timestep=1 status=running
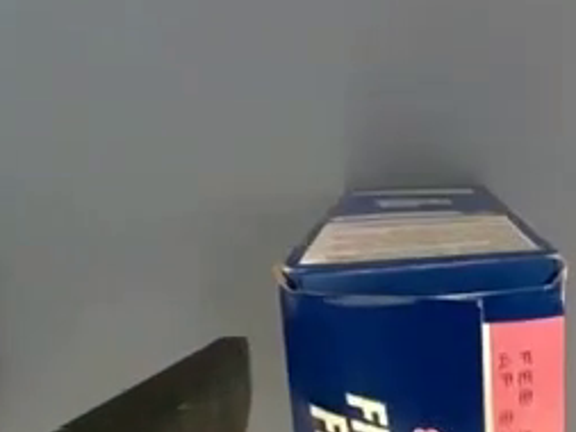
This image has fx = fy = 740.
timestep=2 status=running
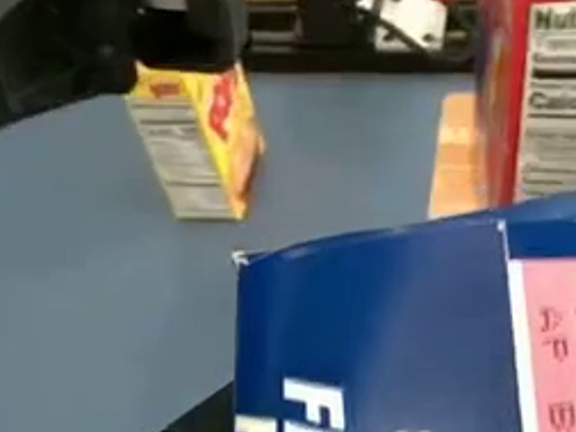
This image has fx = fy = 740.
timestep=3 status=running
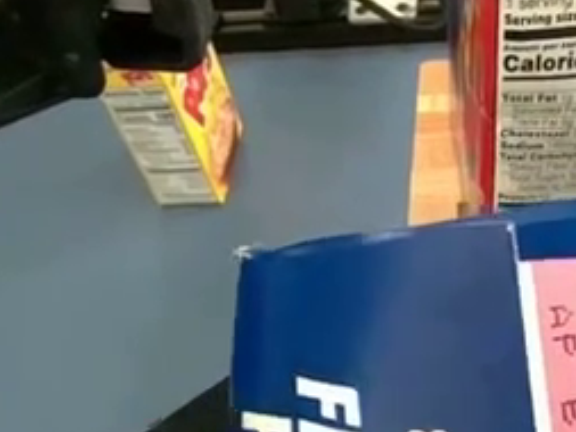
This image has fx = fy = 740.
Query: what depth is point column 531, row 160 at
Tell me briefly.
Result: It's about 6.2 inches away.
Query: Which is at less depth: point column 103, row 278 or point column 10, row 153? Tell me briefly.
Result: Point column 103, row 278 is closer.
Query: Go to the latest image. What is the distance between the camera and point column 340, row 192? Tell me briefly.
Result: About 18.7 inches from the camera.
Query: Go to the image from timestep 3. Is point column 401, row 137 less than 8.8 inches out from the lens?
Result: no
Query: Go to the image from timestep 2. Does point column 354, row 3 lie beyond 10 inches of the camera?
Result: yes
